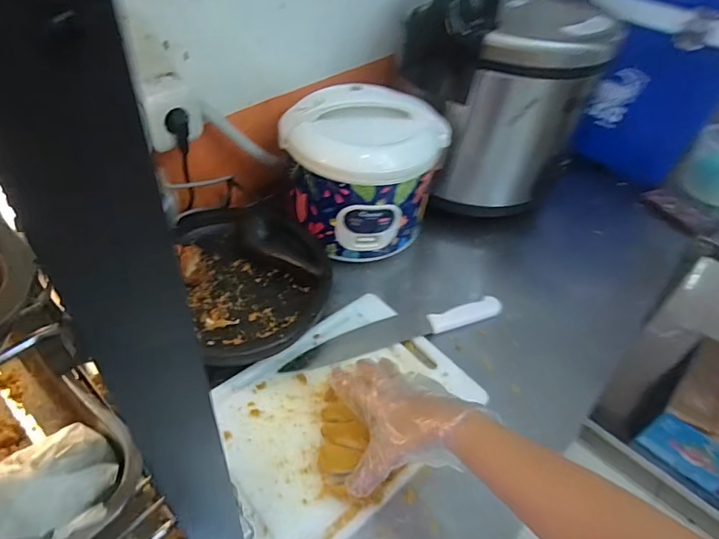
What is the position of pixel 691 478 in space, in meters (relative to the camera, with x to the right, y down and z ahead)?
(0.882, 0.557, 1.257)

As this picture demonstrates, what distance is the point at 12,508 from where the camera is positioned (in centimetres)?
27.5

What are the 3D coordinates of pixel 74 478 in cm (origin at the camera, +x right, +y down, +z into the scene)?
(-18.8, 13.8, 29.9)

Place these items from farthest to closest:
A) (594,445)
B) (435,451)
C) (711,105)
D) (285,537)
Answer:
(594,445)
(711,105)
(285,537)
(435,451)

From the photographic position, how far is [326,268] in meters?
0.69

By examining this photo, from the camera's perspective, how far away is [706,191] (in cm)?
101.3

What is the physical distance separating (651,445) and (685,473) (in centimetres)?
9.6

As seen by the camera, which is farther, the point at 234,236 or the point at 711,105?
the point at 711,105

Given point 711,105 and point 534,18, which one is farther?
point 711,105

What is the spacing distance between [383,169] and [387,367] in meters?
0.31

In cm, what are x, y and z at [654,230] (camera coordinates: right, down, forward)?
(63.3, -8.5, 100.0)

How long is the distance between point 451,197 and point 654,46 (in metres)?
0.47

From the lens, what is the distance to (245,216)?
28.74 inches

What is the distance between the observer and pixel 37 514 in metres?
0.28

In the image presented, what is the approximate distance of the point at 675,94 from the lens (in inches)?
36.25

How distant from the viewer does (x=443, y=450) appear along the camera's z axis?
0.43 metres

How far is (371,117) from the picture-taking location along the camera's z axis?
0.72 meters

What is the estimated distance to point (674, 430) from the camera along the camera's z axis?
49.02 inches

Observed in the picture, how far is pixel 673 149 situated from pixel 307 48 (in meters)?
0.81

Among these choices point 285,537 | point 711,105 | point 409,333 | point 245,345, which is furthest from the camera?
point 711,105

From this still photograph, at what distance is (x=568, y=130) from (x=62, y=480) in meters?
0.90

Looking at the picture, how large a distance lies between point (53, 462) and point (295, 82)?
0.68 meters

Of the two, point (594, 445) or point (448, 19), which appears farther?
point (594, 445)
